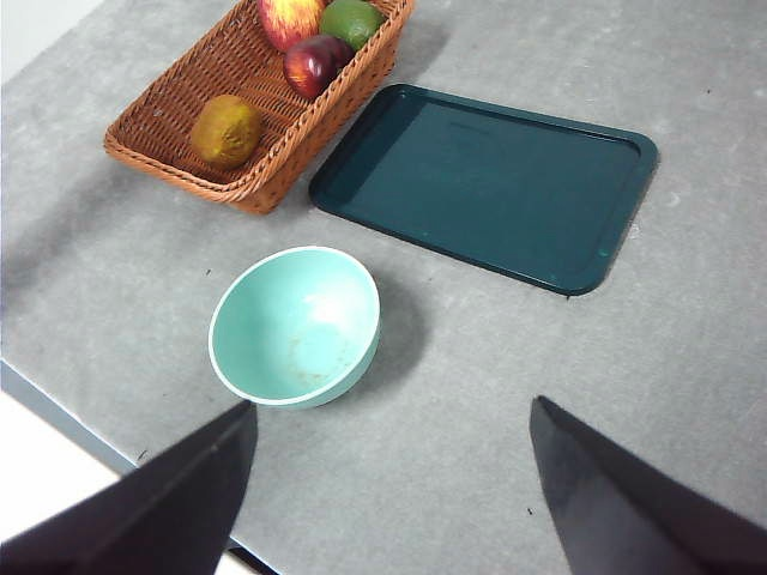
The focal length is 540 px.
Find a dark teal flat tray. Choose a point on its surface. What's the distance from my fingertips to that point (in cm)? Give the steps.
Where the fingertips would meet: pixel (397, 415), depth ≈ 12.3 cm
Dark teal flat tray: pixel (485, 180), depth ≈ 45.7 cm
Forward = object depth − fingertip depth = 45.7 − 12.3 = 33.4 cm
Right of the fingertips ≈ 7.7 cm
Down from the fingertips ≈ -11.9 cm
Distance = √(forward² + right² + down²) = √(33.4² + 7.7² + (-11.9)²) = 36.3 cm
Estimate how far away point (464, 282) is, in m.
0.415
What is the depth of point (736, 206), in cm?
40.1
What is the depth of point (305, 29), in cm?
54.0
